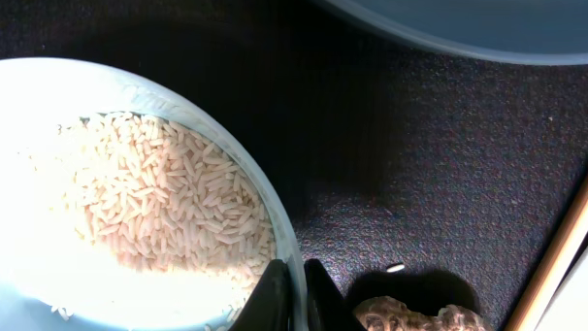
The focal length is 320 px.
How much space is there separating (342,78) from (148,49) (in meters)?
0.069

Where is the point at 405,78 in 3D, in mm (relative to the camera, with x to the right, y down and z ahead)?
(40, -31, 113)

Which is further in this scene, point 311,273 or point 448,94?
point 448,94

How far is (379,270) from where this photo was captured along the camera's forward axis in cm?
12.1

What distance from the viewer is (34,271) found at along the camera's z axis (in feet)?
0.350

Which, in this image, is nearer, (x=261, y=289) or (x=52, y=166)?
(x=261, y=289)

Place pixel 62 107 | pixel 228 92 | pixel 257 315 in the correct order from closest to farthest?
pixel 257 315 → pixel 62 107 → pixel 228 92

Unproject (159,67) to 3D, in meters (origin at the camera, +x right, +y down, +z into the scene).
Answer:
(-0.047, -0.035, 0.111)

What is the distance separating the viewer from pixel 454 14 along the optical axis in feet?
0.331

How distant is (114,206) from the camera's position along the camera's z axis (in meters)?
0.100

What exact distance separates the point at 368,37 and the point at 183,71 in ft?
0.217

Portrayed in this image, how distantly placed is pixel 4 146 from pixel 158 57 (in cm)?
5.3

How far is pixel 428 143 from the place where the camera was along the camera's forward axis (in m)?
0.116

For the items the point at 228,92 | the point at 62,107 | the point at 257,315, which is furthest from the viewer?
the point at 228,92

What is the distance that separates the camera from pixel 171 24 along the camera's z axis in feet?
0.358

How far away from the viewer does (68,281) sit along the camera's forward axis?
108mm

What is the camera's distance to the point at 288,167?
116mm

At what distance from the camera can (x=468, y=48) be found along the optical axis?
2.70 inches

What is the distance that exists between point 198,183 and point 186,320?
5.4cm

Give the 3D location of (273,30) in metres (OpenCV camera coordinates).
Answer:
(-0.007, -0.047, 0.110)

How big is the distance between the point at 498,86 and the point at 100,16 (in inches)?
5.65

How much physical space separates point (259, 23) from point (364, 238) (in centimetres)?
8.7

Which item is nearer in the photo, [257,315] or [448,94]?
[257,315]
